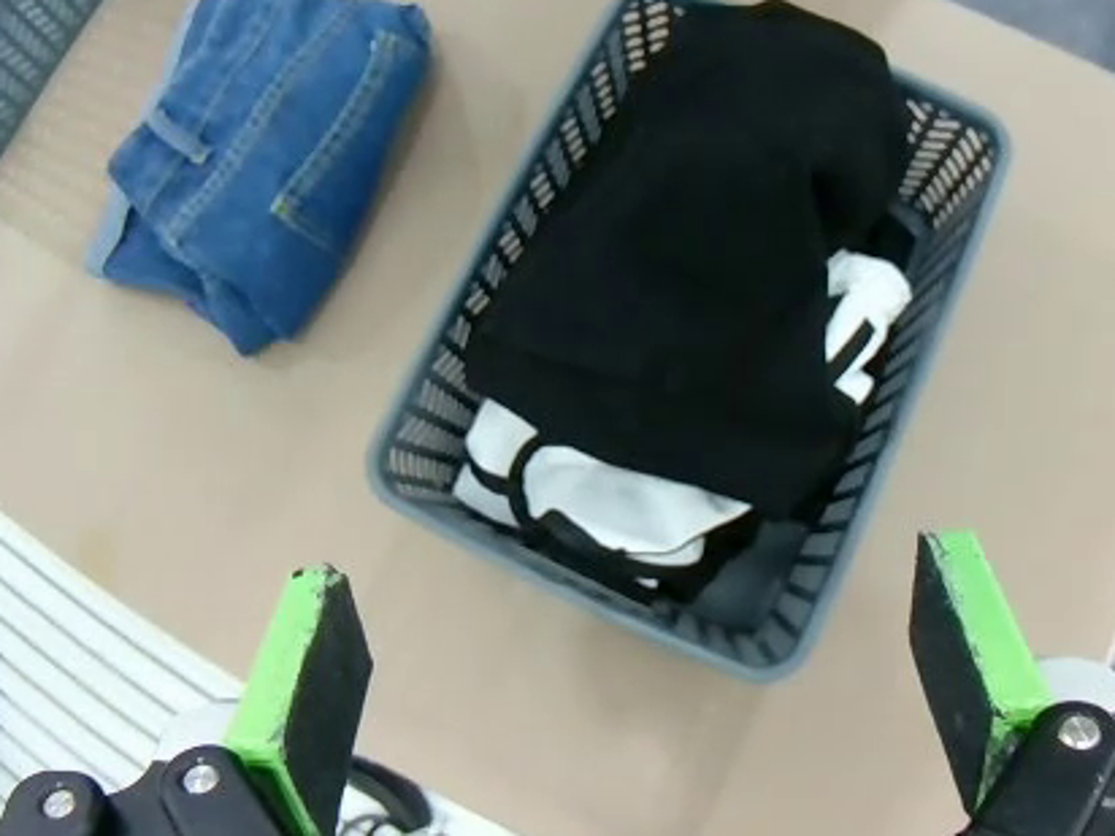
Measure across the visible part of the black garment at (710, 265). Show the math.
Physical size: about 21.7 cm
Opposite edges: (630, 467), (810, 17)
Size in pixels = sqrt((810 - 630)^2 + (467 - 17)^2) = 485 px
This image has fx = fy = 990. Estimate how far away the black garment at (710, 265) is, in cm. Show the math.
Distance from the camera = focal length * physical size / size in pixels = 990 * 21.7 / 485 = 44.3 cm
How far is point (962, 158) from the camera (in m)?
0.518
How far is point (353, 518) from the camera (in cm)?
55.7
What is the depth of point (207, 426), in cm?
57.0
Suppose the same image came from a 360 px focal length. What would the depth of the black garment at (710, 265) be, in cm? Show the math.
Distance from the camera = focal length * physical size / size in pixels = 360 * 21.7 / 485 = 16.1 cm
